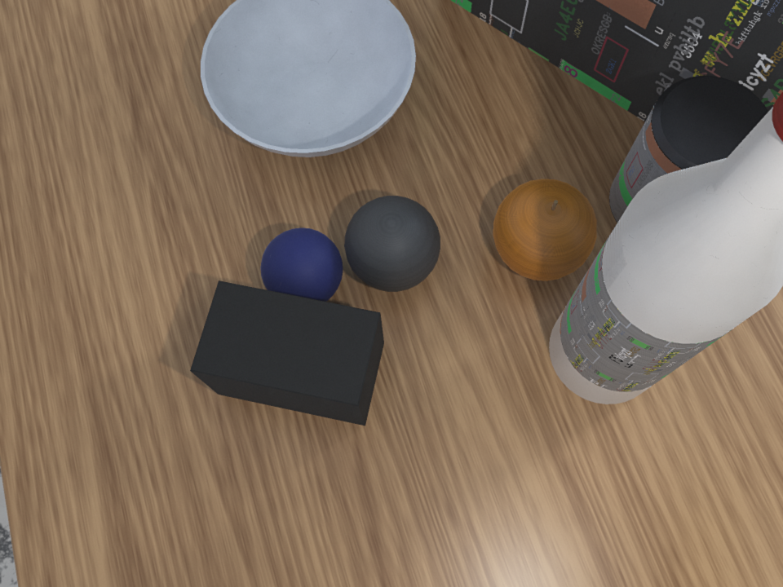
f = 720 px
Distance of the ball near (392, 243) from the lens? -> About 46.9 centimetres.
the ball near (392, 243) broader than 10 centimetres -> No.
Which has the lower depth value, the bowl or the box near (290, 352)? -> The box.
